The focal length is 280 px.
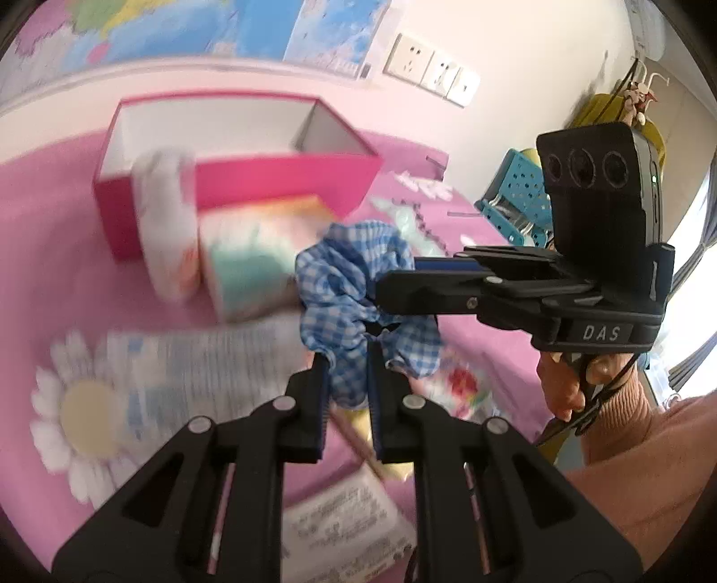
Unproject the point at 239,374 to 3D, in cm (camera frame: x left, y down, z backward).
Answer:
(6.7, 5.7, -15.5)

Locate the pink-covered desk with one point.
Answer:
[54,225]

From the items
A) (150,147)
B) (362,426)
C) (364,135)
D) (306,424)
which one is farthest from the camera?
(364,135)

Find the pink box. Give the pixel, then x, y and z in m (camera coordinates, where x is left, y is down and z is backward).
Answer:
(277, 180), at (0.061, -0.088, -0.223)

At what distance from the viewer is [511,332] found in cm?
31.9

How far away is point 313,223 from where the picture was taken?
0.749 ft

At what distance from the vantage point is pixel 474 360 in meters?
0.27

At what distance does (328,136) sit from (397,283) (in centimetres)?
31.3

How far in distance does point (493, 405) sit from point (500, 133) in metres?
0.76

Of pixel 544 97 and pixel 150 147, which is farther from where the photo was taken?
pixel 544 97

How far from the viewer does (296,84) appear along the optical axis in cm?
34.0

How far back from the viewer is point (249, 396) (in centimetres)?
14.9

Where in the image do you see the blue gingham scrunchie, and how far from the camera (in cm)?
(359,287), 11.3 cm

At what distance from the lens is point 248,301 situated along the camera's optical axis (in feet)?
0.61

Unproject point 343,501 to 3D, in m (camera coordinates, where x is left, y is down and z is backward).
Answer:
(0.003, 0.140, -0.135)

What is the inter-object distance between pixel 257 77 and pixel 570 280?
0.43 m

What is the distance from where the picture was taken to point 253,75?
29.8 cm

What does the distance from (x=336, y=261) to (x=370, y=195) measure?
0.32 metres

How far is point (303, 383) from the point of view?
0.09m

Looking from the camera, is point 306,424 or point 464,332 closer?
point 306,424
